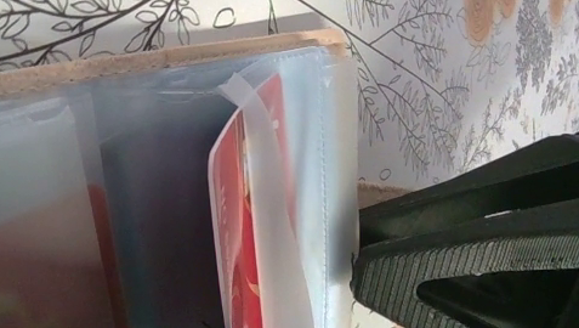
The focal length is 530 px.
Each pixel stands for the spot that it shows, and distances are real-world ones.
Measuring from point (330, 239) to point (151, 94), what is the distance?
0.233 ft

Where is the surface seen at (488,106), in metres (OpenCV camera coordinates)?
(0.095, -0.028, 0.266)

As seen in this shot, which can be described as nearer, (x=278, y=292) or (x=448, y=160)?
(x=278, y=292)

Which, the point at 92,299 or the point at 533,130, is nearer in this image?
the point at 92,299

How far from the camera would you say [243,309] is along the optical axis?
0.106 metres

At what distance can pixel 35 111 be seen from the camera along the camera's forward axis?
0.250 feet

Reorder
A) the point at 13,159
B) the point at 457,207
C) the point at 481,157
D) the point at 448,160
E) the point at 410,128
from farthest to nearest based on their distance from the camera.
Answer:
the point at 481,157, the point at 448,160, the point at 410,128, the point at 457,207, the point at 13,159

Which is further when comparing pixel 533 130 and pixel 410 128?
pixel 533 130

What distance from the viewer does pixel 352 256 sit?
5.96 inches

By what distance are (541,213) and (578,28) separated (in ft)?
1.130

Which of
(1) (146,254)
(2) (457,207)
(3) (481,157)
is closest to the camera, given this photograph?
(1) (146,254)

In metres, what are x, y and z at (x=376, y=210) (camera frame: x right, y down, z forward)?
(0.025, 0.013, 0.156)

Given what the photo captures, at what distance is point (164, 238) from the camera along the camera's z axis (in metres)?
0.098

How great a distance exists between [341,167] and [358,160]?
0.022 metres

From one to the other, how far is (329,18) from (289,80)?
0.090 ft

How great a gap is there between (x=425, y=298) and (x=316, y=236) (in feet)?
0.105

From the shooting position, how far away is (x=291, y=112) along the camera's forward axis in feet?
0.428

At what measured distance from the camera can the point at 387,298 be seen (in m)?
0.140

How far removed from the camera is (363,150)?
0.168 meters

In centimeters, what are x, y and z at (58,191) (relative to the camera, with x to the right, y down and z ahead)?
(-3.7, 0.4, 8.0)

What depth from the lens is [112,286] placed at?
89mm

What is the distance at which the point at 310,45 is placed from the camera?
134mm
